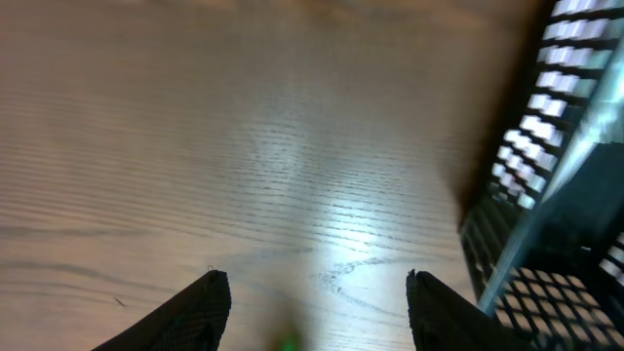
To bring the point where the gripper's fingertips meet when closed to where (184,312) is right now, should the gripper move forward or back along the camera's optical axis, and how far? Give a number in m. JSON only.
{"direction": "back", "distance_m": 0.028}

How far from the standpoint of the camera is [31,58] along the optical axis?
0.214 metres

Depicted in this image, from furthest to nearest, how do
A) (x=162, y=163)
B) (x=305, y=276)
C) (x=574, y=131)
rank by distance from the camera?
(x=305, y=276) → (x=162, y=163) → (x=574, y=131)

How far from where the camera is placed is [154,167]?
0.246 m

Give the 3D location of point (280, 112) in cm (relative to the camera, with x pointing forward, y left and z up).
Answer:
(22.2, 2.3, 4.4)

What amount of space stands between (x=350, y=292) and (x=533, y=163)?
7.43 inches

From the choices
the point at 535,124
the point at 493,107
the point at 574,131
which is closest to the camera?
the point at 574,131

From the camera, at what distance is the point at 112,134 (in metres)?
0.235

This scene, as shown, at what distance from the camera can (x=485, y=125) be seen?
0.219 metres

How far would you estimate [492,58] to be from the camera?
0.656ft

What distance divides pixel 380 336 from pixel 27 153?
351 mm

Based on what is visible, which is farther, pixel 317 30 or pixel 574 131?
pixel 317 30

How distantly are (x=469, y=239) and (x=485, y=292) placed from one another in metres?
0.058

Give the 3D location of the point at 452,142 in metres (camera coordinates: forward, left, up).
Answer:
(0.226, -0.100, 0.024)

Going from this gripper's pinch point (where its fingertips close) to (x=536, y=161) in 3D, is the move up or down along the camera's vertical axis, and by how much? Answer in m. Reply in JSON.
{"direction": "up", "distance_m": 0.041}

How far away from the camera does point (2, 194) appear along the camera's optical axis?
26.3cm

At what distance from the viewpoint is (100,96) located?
8.76 inches

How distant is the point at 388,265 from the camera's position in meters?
0.278

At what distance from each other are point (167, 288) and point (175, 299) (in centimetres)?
26.7

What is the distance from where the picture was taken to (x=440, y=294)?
0.075 meters

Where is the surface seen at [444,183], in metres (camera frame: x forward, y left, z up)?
(0.240, -0.099, -0.006)

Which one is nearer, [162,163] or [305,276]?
[162,163]

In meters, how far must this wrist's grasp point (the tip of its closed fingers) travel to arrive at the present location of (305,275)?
0.200

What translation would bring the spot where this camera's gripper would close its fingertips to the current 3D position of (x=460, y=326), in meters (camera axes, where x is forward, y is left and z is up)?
(-0.033, -0.030, 0.004)

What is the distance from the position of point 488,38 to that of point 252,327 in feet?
1.049

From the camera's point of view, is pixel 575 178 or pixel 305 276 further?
pixel 305 276

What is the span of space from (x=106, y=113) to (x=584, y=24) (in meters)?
0.293
